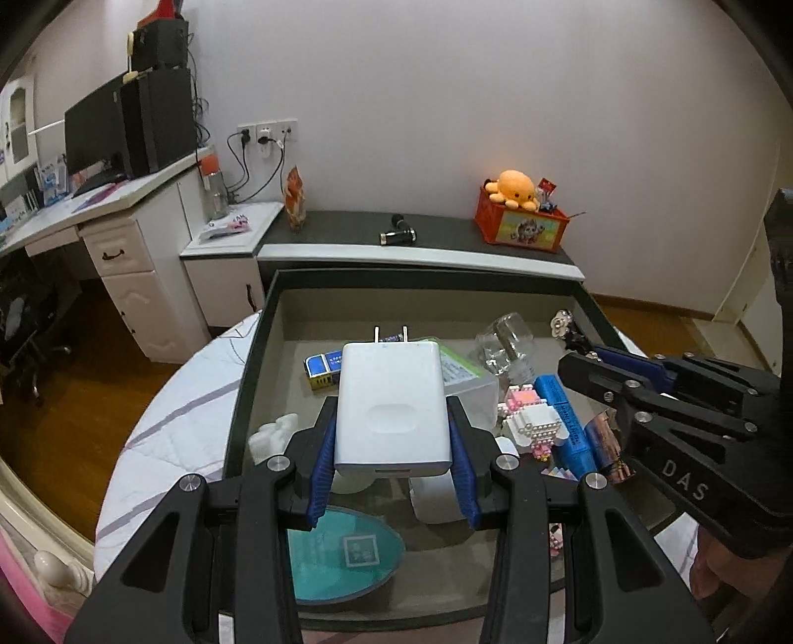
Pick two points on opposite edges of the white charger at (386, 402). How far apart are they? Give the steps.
Real size ≈ 3.7 cm
Endpoints: (338, 402), (445, 402)
Apparent size = 445 - 338 = 107 px
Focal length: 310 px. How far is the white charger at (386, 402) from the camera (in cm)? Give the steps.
Depth = focal length * real size / apparent size = 310 * 3.7 / 107 = 10.7 cm
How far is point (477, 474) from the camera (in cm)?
7.3
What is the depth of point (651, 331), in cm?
142.9
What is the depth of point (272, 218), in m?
1.031
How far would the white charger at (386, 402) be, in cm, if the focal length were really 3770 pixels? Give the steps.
Depth = focal length * real size / apparent size = 3770 * 3.7 / 107 = 130.4 cm
